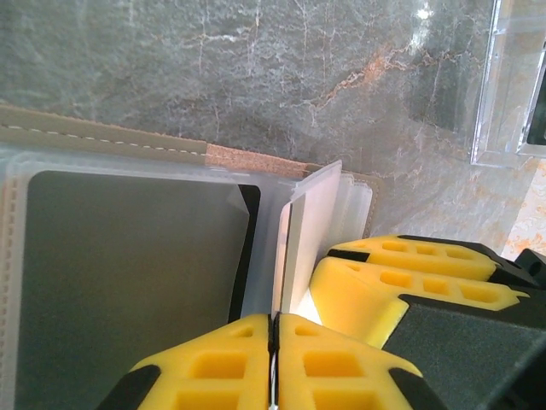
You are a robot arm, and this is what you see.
Q: Looking at this photo, is the point at (x=456, y=253) farther from the camera than the point at (x=271, y=278)?
(a) Yes (b) No
A: a
Q: Report the depth value at the point at (x=310, y=245).
(a) 11.5 centimeters (b) 6.6 centimeters (c) 19.8 centimeters (d) 34.3 centimeters
A: a
Q: Which one is less deep in the scene, the point at (x=445, y=165) or the point at (x=217, y=69)?
(a) the point at (x=217, y=69) (b) the point at (x=445, y=165)
A: a
Q: In terms of distance from the camera, does the point at (x=50, y=300) exceed the point at (x=490, y=69)?
(a) No (b) Yes
A: a
Q: From the point at (x=456, y=253), how far is the point at (x=310, y=245)?
(a) 2.6 centimeters (b) 6.6 centimeters (c) 4.1 centimeters (d) 1.6 centimeters
A: b
